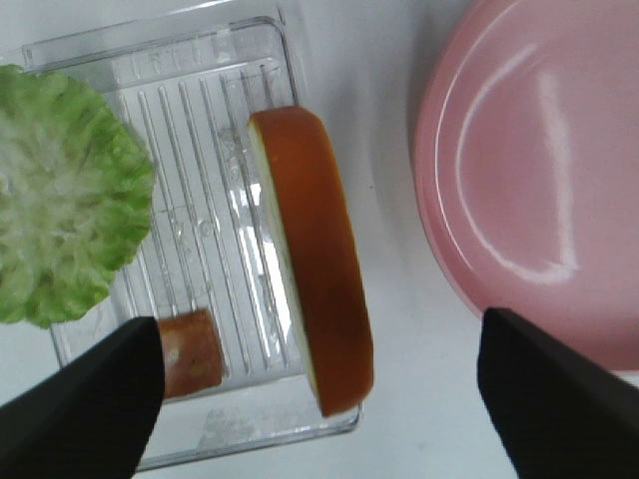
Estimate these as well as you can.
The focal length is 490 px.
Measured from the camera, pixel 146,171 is 26 cm away.
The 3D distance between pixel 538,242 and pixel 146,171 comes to 21 cm.
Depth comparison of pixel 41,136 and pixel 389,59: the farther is pixel 389,59.
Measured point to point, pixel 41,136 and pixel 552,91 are 25 cm apart.
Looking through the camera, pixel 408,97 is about 26 cm away.
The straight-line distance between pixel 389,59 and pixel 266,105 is 7 cm.
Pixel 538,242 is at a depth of 26 cm.
